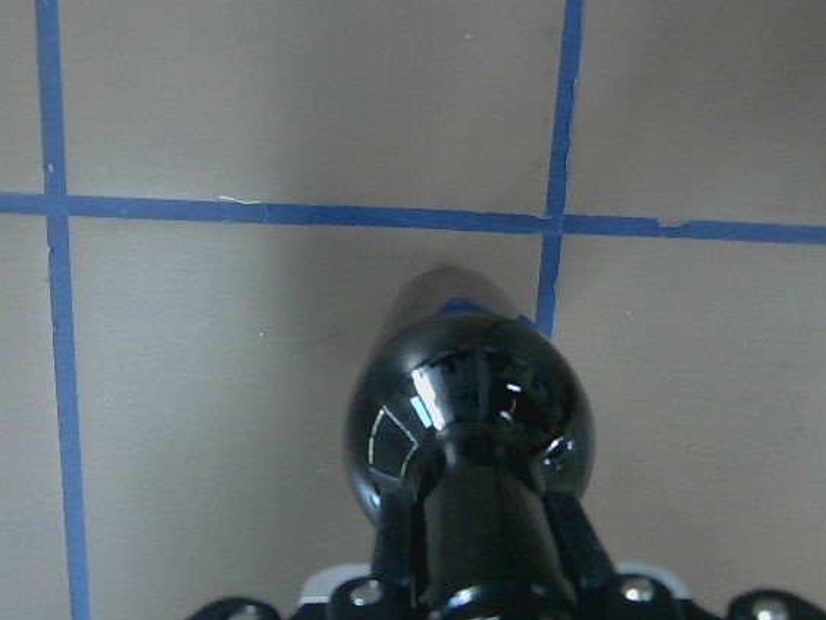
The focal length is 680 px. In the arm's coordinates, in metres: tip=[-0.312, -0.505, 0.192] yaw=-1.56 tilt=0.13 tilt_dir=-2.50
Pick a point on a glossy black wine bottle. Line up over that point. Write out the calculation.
Glossy black wine bottle: pixel (468, 407)
Spot straight below the gripper: (421, 324)
Error right in the picture: about 0.000 m
Error up in the picture: about 0.022 m, ignoring height (the point only appears below the landing spot because of the viewpoint)
Picture right, in the arm's axes = (cos(yaw), sin(yaw)) = (cos(-1.56), sin(-1.56)) = (0.011, -1.000)
Picture up, in the arm's axes = (-sin(yaw), cos(yaw)) = (1.000, 0.011)
Move = error right * picture right + error up * picture up = 0.000 * (0.011, -1.000) + 0.022 * (1.000, 0.011) = (0.022, 0.000) m
Target = tip + move = (-0.312, -0.505) + (0.022, 0.000) = (-0.290, -0.505) m
Distance to move = sqrt(0.022^2 + 0.000^2) = 0.022 m
Lined up before moving (within 0.02 m)? 0.022 >= 0.02, so no
